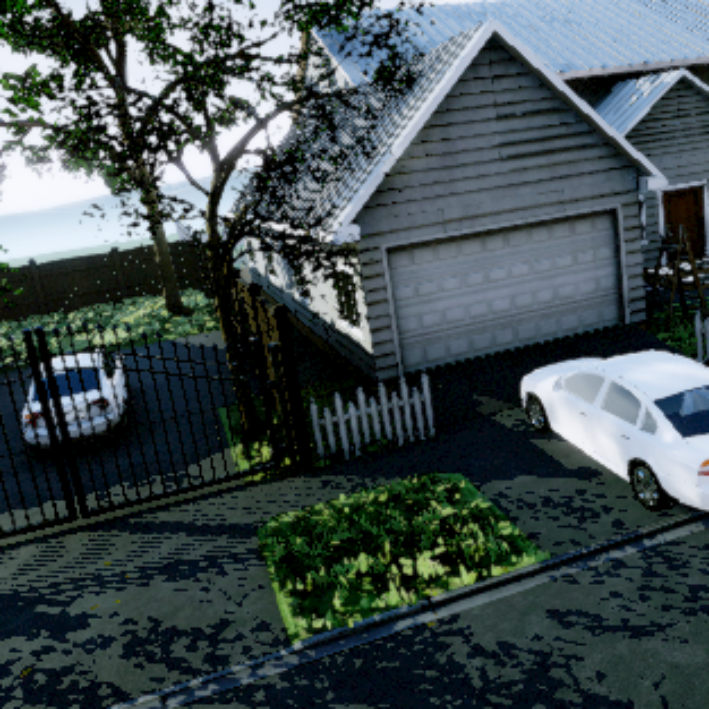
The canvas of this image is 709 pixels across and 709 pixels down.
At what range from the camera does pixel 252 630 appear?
26.2 feet

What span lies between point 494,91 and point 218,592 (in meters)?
9.80

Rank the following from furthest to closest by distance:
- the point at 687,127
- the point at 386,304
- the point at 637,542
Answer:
the point at 687,127
the point at 386,304
the point at 637,542

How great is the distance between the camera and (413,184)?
42.9ft

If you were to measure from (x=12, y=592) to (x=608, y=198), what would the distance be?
12.1 m

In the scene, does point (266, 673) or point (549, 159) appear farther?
point (549, 159)

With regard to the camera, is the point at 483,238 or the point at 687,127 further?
the point at 687,127

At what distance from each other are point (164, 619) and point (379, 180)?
7.80 metres

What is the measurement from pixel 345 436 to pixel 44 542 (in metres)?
4.59

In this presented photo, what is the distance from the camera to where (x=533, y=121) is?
13448 millimetres

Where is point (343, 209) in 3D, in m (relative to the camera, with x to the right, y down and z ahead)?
(-0.16, -2.64, 12.98)

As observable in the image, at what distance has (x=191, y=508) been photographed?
11.0m

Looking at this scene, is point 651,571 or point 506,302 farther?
point 506,302

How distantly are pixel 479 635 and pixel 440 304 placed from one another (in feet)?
24.8

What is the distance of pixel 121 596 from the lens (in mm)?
8962

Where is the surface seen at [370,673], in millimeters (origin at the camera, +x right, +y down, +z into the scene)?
(180, 3014, 7030)

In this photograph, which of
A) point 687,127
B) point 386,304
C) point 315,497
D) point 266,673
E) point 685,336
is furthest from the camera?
point 687,127

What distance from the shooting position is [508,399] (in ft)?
42.4

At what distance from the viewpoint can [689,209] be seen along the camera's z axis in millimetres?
20617

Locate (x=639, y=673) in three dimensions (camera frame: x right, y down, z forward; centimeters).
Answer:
(254, 280, 638)

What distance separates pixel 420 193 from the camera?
13164 millimetres

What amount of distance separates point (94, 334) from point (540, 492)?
19069mm

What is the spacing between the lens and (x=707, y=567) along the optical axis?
25.2 ft
